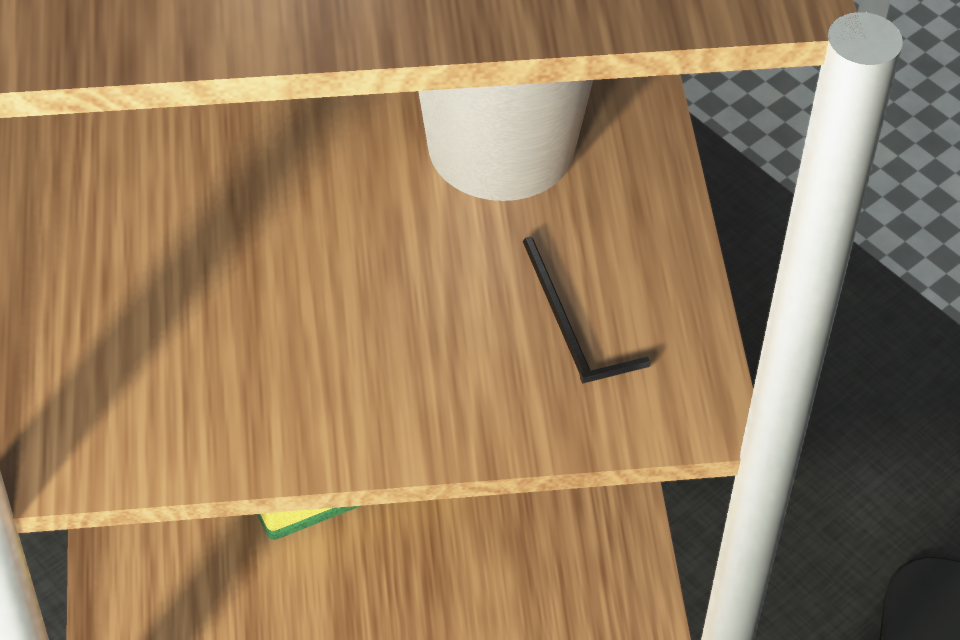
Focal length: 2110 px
- Let me know how far beyond the surface at (672, 105) the surface at (943, 573) sits along the viewing direction. In centimetres, please.
- 30.8 cm
- Of the surface at (950, 565) and the surface at (315, 146), which one is farther from the camera?
- the surface at (950, 565)
- Checking: how far is the surface at (950, 565) from the hex key near (567, 327), in centimetres?
- 44.8 cm
- How far does the surface at (672, 105) sit from the surface at (933, 578), in centimetres?
- 40.2 cm
- Tell me how far into the scene the hex key near (567, 327) sits, measured from the camera. In centimetres, please.
- 68.7 cm
- Which is at less depth: the surface at (933, 578) or the surface at (651, 493)?
- the surface at (651, 493)
- What's the as-the-crow-flies distance from the surface at (943, 573) to the surface at (315, 146), in centimetres?
- 47.4 cm
